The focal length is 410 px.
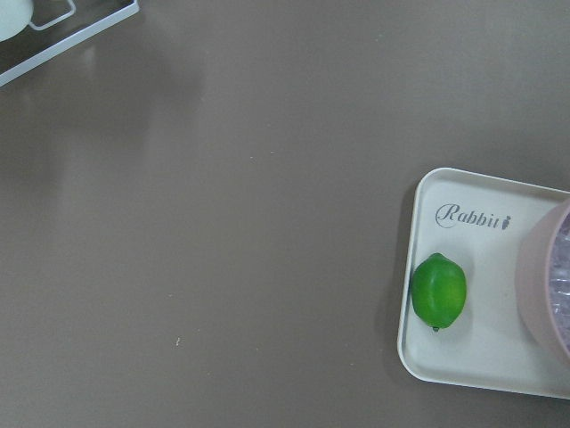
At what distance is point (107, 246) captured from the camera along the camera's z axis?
398 mm

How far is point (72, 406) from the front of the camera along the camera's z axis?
14.80 inches

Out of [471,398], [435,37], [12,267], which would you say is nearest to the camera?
[12,267]

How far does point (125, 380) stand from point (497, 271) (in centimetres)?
39.4

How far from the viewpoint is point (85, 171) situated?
1.325 ft

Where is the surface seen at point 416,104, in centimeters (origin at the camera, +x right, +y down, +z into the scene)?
(14.6, -12.4, 46.2)

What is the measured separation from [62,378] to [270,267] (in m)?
0.22

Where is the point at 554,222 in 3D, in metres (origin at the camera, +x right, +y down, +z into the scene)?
(0.236, 0.005, 0.363)

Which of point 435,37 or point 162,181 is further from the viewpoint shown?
point 435,37

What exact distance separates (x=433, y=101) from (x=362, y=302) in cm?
23.8

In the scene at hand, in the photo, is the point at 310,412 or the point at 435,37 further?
the point at 435,37

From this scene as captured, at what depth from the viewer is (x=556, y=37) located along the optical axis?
0.50 meters

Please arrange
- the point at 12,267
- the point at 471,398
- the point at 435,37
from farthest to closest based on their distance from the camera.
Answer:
the point at 435,37 > the point at 471,398 > the point at 12,267

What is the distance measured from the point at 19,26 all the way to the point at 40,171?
0.13 metres

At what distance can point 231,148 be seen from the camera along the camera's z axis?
0.43m

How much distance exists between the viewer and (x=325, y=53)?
0.45 m

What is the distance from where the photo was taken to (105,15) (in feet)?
1.39

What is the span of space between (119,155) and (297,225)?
0.19 meters

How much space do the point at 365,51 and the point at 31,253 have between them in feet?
1.31

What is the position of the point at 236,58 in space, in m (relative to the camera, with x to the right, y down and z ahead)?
(-0.052, -0.168, 0.440)

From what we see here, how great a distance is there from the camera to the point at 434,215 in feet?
1.46

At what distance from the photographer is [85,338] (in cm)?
38.5
